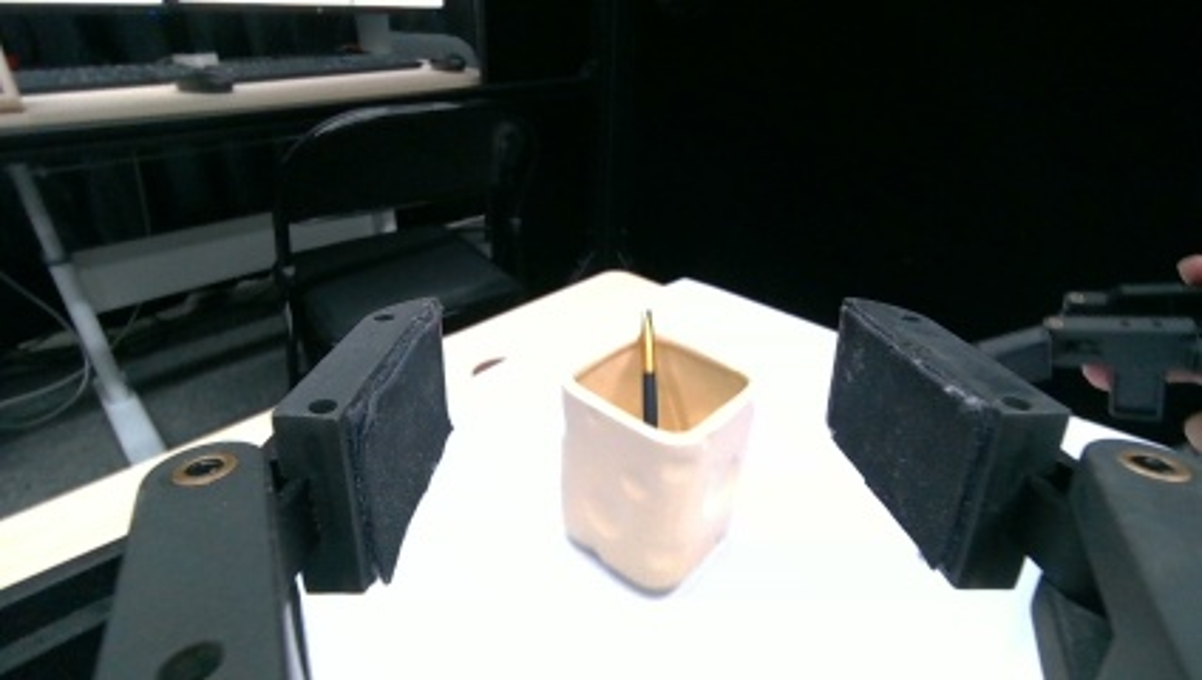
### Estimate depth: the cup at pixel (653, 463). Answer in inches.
Around 10.9 in.

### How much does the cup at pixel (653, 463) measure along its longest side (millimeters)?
135 mm or so.

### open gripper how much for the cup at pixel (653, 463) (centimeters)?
I'd estimate 9.0 cm.

